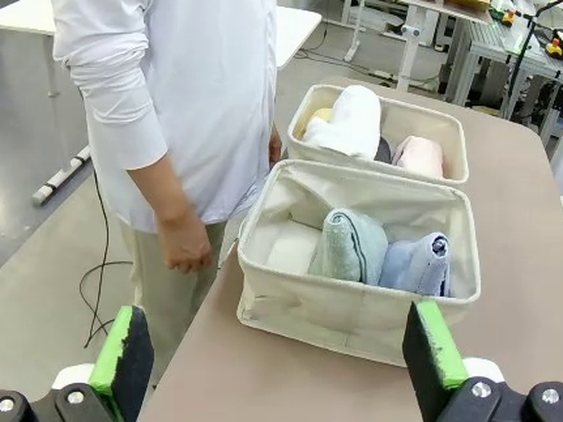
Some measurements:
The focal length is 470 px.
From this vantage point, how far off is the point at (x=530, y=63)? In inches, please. Somewhere near 82.0 inches.
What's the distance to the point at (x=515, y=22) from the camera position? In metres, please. Approximately 2.204 metres.
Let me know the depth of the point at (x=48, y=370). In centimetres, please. Maybe 133.5 centimetres.
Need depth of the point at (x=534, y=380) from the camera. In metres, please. 0.565 metres.
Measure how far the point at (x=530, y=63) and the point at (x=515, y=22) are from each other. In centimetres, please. Around 29.5 centimetres.
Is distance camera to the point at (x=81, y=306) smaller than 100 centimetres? No.
